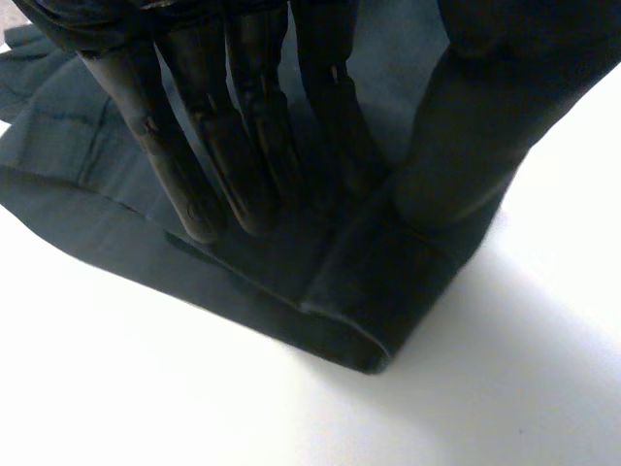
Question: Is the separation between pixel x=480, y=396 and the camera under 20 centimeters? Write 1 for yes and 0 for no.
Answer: 1

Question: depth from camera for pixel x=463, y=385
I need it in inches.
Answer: 6.6 inches

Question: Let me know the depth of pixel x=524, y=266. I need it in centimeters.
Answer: 18.3 centimeters

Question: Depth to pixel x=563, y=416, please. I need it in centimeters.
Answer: 15.6 centimeters

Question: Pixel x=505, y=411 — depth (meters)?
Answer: 0.161 meters

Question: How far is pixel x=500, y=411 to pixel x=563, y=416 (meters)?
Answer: 0.024 meters

